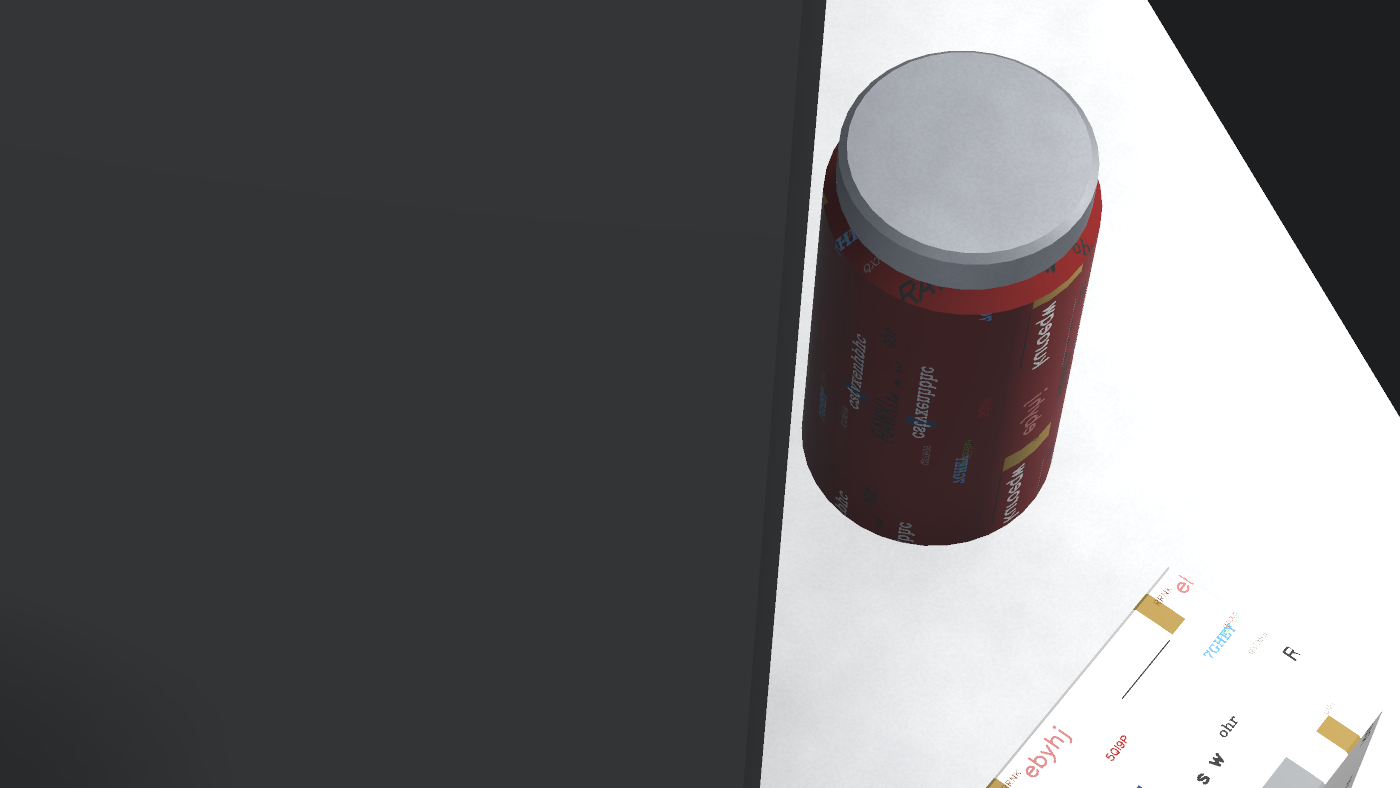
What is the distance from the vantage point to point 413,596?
0.669 metres

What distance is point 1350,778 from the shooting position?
926mm

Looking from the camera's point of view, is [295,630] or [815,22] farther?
[295,630]

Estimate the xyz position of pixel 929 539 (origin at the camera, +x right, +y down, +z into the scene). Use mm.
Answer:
(62, 39, 994)

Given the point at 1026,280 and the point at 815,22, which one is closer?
the point at 815,22

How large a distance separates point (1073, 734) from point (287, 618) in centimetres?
27.6

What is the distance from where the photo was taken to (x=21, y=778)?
2.442ft

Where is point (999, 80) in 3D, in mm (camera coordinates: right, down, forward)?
(74, -78, 910)

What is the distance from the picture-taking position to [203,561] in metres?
0.662

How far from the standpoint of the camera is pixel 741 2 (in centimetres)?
51.4

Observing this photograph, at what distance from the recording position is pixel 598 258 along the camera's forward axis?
57.1 cm

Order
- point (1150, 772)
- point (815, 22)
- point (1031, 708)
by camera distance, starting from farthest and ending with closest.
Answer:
1. point (1031, 708)
2. point (1150, 772)
3. point (815, 22)

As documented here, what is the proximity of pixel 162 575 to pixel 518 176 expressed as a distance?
0.149 m

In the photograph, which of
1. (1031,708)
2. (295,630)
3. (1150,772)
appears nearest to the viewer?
(295,630)

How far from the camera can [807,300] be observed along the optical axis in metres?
1.044

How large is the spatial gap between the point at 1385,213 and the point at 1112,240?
1.480 feet

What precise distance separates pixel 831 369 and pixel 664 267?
1.254ft

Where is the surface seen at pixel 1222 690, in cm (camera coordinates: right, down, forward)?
(12.8, 7.3, 90.2)

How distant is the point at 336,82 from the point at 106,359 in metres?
0.091

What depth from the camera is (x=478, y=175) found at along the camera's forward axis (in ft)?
1.816

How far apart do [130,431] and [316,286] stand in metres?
0.060

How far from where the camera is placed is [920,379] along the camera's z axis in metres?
0.926
